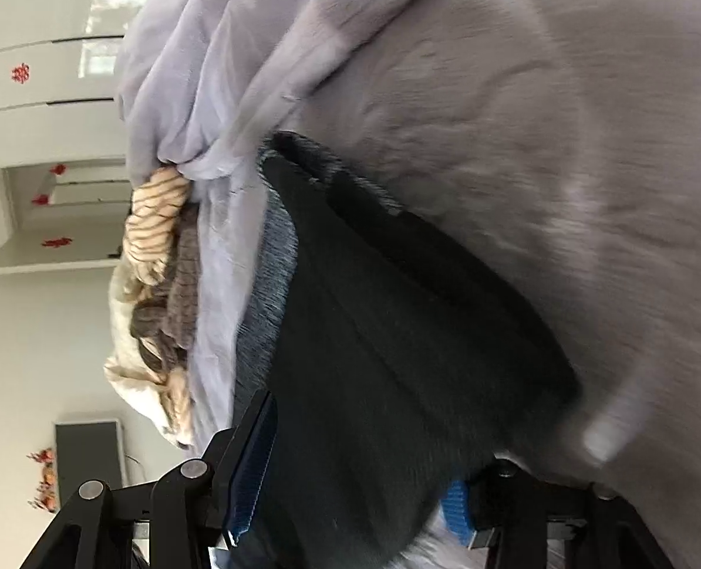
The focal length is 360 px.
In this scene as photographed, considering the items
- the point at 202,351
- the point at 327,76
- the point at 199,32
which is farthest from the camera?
the point at 202,351

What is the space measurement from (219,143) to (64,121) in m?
1.890

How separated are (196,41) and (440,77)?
274mm

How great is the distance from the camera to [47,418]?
128.0cm

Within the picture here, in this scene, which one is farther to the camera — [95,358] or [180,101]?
[95,358]

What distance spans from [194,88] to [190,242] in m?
0.228

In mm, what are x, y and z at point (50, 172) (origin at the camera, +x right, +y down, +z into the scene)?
(-2972, -1184, 2545)

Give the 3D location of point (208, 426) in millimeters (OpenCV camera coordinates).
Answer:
(-199, 197, 449)

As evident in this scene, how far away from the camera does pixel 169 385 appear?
68.9 cm

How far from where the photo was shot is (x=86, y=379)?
5.111 feet

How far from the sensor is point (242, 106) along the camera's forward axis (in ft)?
0.621

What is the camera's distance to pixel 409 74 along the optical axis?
8.5cm

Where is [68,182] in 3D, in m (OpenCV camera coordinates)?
(-2.784, -1.078, 2.678)

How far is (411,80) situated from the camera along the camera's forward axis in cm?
8.5

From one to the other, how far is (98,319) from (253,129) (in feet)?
7.338

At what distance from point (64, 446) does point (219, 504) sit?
1.983 meters

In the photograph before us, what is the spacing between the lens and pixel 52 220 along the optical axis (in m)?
2.119

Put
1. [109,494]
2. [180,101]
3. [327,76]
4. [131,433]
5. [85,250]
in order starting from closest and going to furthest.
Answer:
[109,494]
[327,76]
[180,101]
[131,433]
[85,250]

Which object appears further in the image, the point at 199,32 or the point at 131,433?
the point at 131,433

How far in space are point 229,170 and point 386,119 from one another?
0.240 m

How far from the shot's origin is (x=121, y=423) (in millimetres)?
1507

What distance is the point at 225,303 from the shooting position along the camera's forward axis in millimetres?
322
